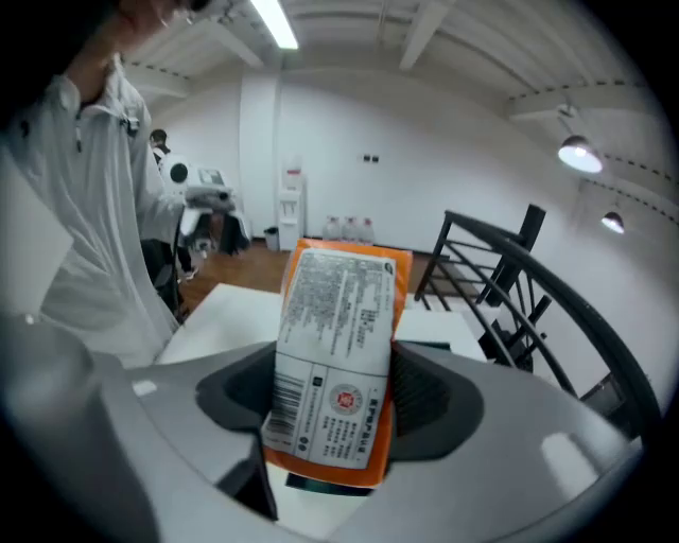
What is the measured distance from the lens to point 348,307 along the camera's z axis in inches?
3.33

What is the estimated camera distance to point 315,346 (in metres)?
0.079

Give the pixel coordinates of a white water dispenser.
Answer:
(288, 216)

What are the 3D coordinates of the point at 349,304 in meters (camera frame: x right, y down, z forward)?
(0.005, 0.019, 0.085)

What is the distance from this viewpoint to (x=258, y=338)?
0.314 meters

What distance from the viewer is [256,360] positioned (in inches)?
2.42

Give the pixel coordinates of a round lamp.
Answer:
(579, 155)

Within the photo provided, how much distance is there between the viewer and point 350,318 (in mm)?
83

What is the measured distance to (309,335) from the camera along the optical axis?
8.0cm

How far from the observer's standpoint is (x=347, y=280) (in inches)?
3.49

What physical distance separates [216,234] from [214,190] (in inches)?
3.37

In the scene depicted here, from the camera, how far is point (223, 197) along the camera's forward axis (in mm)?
252

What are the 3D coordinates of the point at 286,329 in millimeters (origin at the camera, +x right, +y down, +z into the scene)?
(-29, 32, 81)
